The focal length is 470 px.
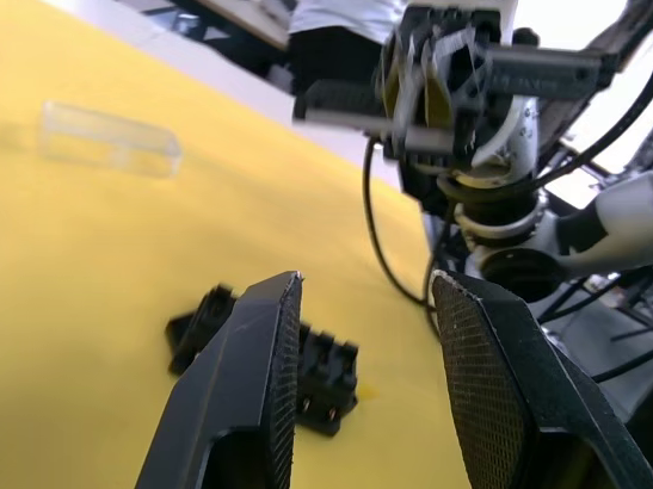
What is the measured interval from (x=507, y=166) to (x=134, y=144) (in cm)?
27.1

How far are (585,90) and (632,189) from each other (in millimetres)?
224

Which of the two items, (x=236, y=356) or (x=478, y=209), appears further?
(x=478, y=209)

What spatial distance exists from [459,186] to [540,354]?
0.294 meters

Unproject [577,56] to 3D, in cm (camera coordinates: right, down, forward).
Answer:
(9.7, -7.3, 18.2)

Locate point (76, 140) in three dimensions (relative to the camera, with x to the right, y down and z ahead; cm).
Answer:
(-17.6, -7.4, 32.9)

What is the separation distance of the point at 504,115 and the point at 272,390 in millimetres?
171

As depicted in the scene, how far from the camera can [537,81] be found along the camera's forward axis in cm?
18.3

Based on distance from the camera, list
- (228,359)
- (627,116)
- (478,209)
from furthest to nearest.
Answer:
1. (478,209)
2. (627,116)
3. (228,359)

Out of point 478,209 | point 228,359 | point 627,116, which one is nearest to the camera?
point 228,359

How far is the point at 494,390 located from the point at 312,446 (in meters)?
0.191

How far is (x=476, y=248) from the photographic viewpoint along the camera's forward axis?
40.0cm

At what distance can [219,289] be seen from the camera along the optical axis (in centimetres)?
23.0

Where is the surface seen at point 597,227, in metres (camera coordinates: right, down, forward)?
(0.213, -0.014, 0.369)

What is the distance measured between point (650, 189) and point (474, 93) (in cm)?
24.8

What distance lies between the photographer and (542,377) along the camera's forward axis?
2.47 inches

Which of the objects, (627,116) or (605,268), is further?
(605,268)

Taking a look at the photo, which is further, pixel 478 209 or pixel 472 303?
pixel 478 209

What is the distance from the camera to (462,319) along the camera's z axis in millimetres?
83

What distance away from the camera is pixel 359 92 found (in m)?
0.193

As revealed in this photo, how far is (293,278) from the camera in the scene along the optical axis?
3.50 inches

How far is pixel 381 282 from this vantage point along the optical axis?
0.394 m

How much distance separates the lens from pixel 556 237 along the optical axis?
392 millimetres
